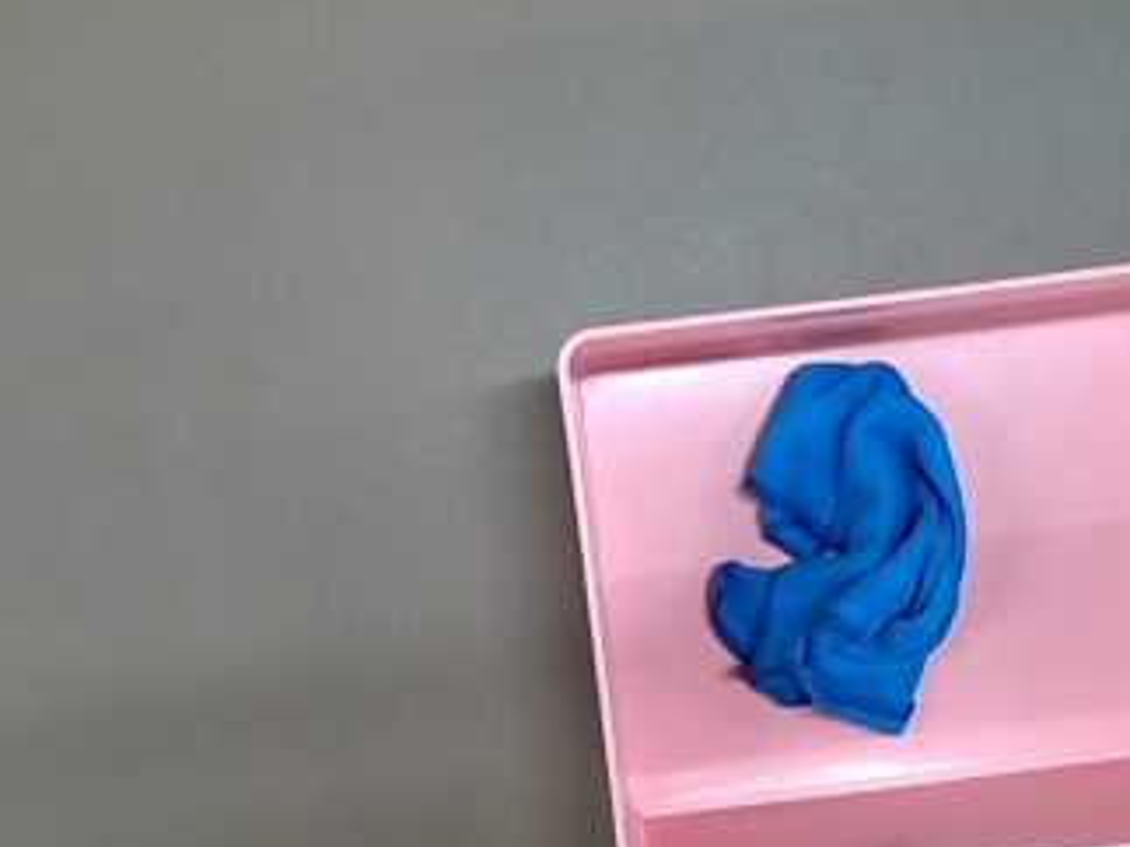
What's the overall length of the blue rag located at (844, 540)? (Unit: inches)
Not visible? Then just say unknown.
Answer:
6.2 in
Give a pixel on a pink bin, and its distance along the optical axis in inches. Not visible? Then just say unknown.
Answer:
(953, 845), 23.1 in
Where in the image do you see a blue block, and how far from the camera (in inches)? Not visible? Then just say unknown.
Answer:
unknown
